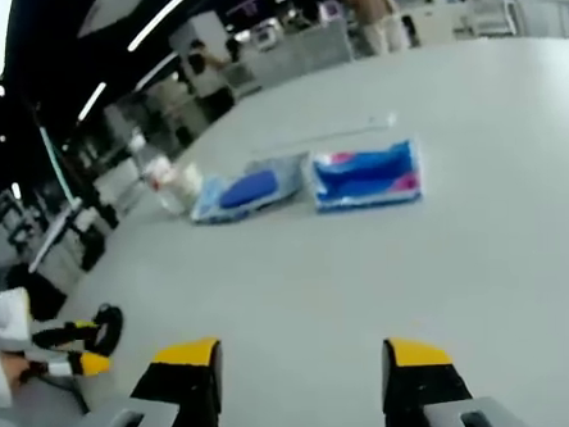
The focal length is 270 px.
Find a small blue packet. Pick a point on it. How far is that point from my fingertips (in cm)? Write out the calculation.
Where the fingertips would meet: pixel (318, 329), depth ≈ 12.8 cm
Small blue packet: pixel (350, 181), depth ≈ 32.6 cm
Forward = object depth - fingertip depth = 32.6 - 12.8 = 19.8 cm
Right of the fingertips ≈ 5.5 cm
Down from the fingertips ≈ -10.1 cm
Straight-line distance = √(forward² + right² + down²) = √(19.8² + 5.5² + (-10.1)²) = 22.9 cm
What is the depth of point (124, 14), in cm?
238.1
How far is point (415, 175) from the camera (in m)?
0.29
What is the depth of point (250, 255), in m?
0.33
